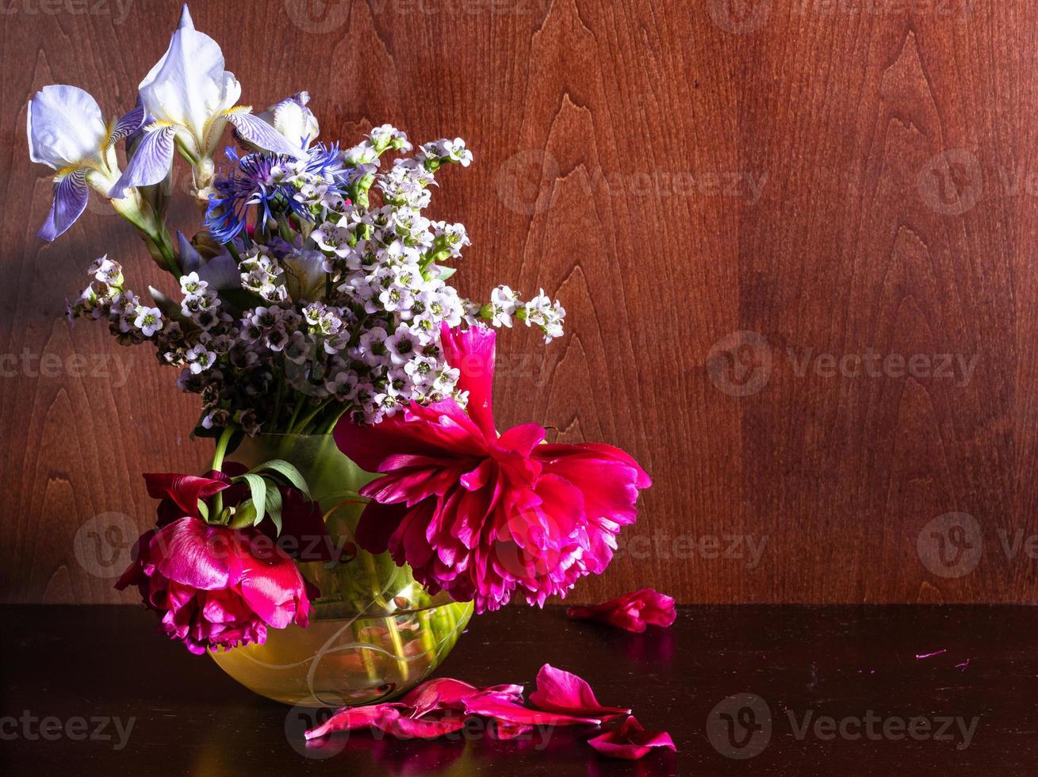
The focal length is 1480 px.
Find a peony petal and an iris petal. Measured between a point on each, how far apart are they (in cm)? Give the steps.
Peony petal: at (410, 437), depth ≈ 81.9 cm
Iris petal: at (262, 133), depth ≈ 83.8 cm
Offset across the image ≈ 19.1 cm
Depth offset = 83.8 − 81.9 = 1.9 cm
Straight-line distance = √(offset across the image² + depth offset²) = √(19.1² + 1.9²) = 19.2 cm
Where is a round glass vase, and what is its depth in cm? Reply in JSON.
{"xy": [351, 602], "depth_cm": 84.6}
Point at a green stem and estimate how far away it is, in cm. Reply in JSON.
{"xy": [220, 467], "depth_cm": 83.8}
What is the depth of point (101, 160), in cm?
86.4
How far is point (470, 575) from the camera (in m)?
0.79
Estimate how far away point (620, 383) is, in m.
1.15
